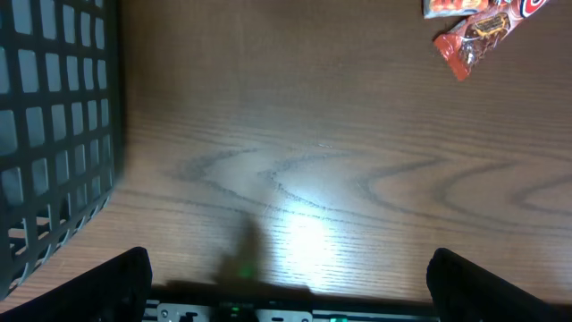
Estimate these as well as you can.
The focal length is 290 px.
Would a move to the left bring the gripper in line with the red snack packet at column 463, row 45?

no

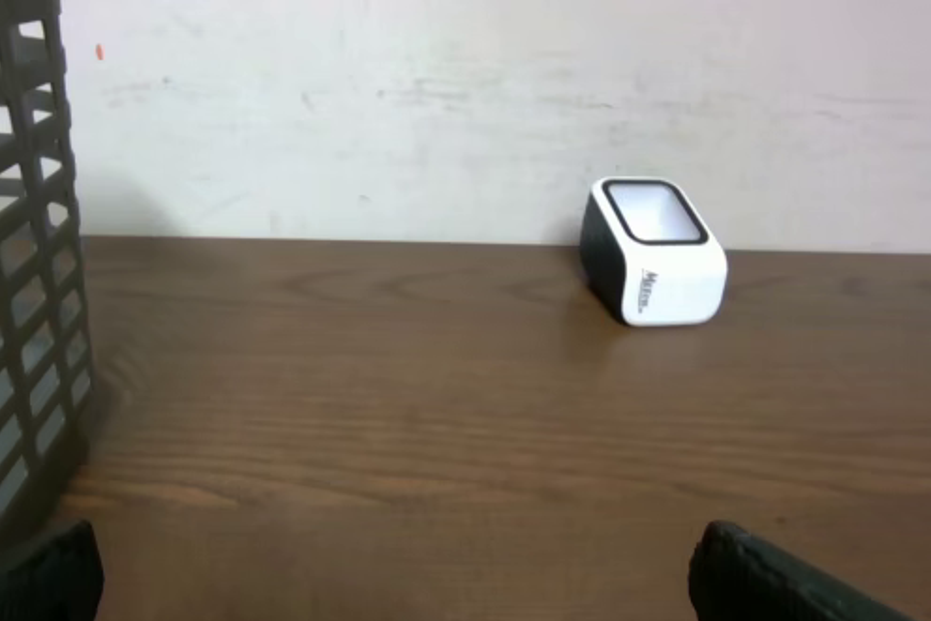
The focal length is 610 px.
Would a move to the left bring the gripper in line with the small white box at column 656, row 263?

no

